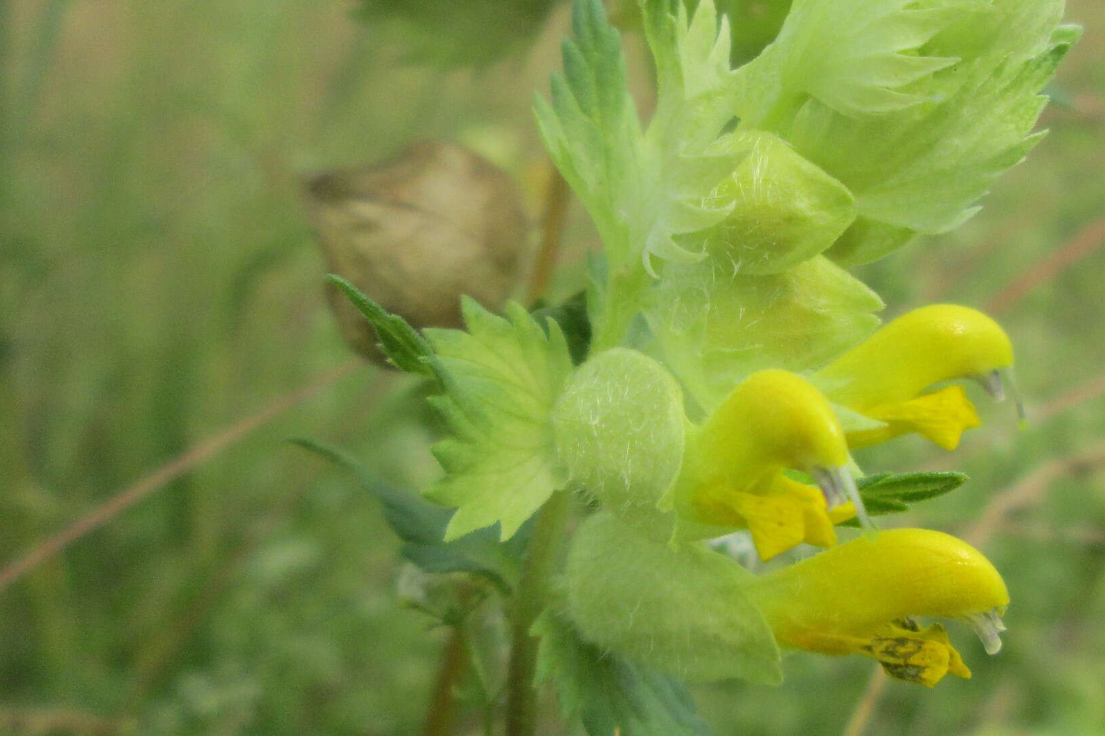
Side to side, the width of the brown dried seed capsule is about 1.2 centimetres.
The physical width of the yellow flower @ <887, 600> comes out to 0.7 centimetres.
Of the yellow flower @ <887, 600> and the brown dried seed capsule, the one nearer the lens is the yellow flower.
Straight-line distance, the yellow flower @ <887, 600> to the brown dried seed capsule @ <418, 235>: 3.8 centimetres.
